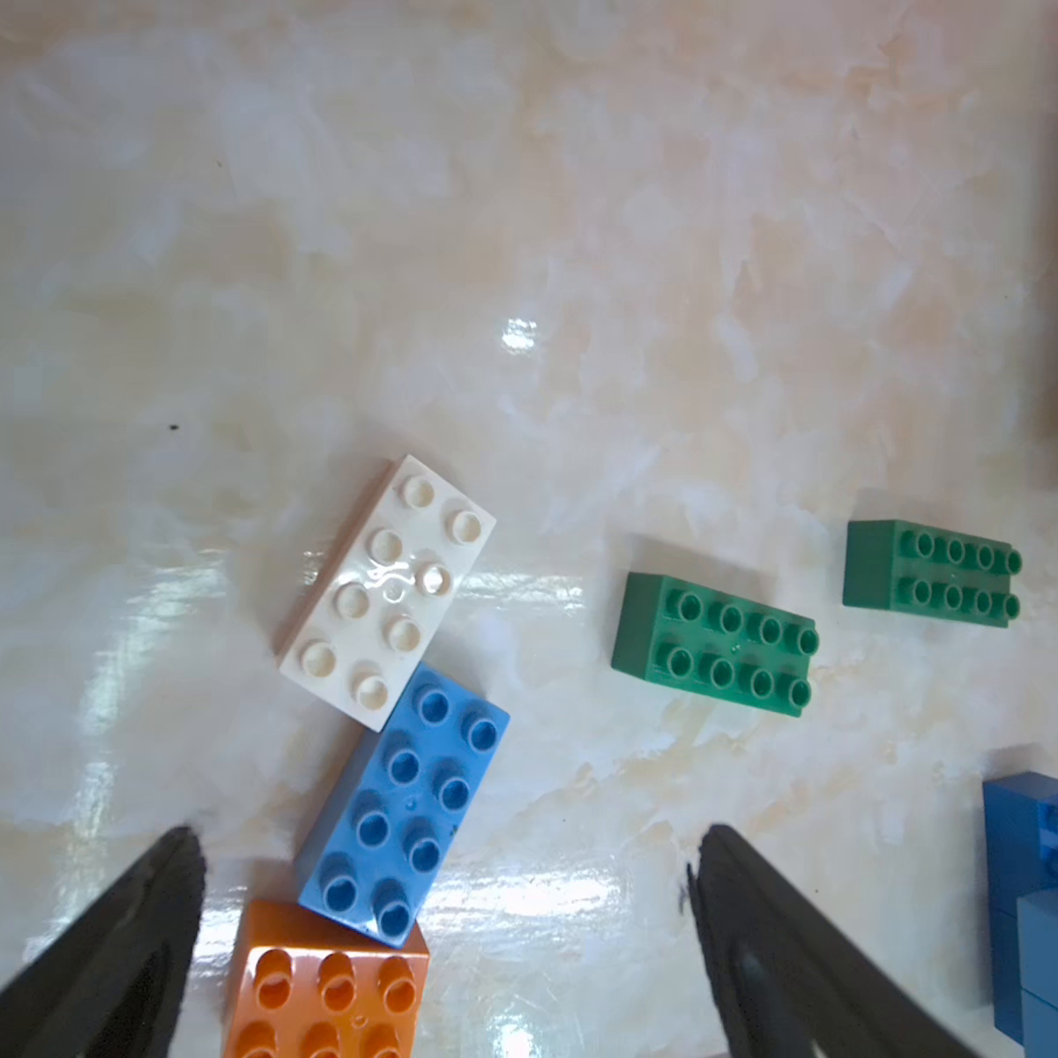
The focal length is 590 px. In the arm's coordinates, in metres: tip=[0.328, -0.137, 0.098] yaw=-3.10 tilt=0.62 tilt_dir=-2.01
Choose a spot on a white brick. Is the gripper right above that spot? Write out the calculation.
White brick: pixel (390, 589)
Spot straight below the gripper: (381, 740)
Offset right in the picture ≈ 0.003 m
Offset up in the picture ≈ 0.037 m
Picture right, in the arm's axes = (cos(yaw), sin(yaw)) = (cos(-3.10), sin(-3.10)) = (-0.999, -0.042)
Picture up, in the arm's axes = (-sin(yaw), cos(yaw)) = (0.042, -0.999)
Move = offset right × picture right + offset up × picture up = 0.003 × (-0.999, -0.042) + 0.037 × (0.042, -0.999) = (-0.001, -0.037) m
New position = tip + move = (0.328, -0.137) + (-0.001, -0.037) = (0.327, -0.174) m
Length of the move = √((-0.001)² + (-0.037)²) = 0.037 m
Lined up (within 0.02 m)? 0.037 ≥ 0.02, so no
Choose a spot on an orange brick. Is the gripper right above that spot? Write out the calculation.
Orange brick: pixel (330, 986)
Spot straight below the gripper: (381, 740)
Offset right in the picture ≈ -0.012 m
Offset up in the picture ≈ -0.055 m
Picture right, in the arm's axes = (cos(yaw), sin(yaw)) = (cos(-3.10), sin(-3.10)) = (-0.999, -0.042)
Picture up, in the arm's axes = (-sin(yaw), cos(yaw)) = (0.042, -0.999)
Move = offset right × picture right + offset up × picture up = -0.012 × (-0.999, -0.042) + (-0.055) × (0.042, -0.999) = (0.010, 0.055) m
New position = tip + move = (0.328, -0.137) + (0.010, 0.055) = (0.338, -0.082) m
Length of the move = √(0.010² + 0.055²) = 0.056 m
Lined up (within 0.02 m)? 0.056 ≥ 0.02, so no
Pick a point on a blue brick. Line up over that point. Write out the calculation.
Blue brick: pixel (406, 807)
Spot straight below the gripper: (381, 740)
Offset right in the picture ≈ 0.007 m
Offset up in the picture ≈ -0.017 m
Picture right, in the arm's axes = (cos(yaw), sin(yaw)) = (cos(-3.10), sin(-3.10)) = (-0.999, -0.042)
Picture up, in the arm's axes = (-sin(yaw), cos(yaw)) = (0.042, -0.999)
Move = offset right × picture right + offset up × picture up = 0.007 × (-0.999, -0.042) + (-0.017) × (0.042, -0.999) = (-0.008, 0.017) m
New position = tip + move = (0.328, -0.137) + (-0.008, 0.017) = (0.320, -0.120) m
Length of the move = √((-0.008)² + 0.017²) = 0.019 m
Lined up before the move (within 0.02 m)? 0.019 < 0.02, so yes
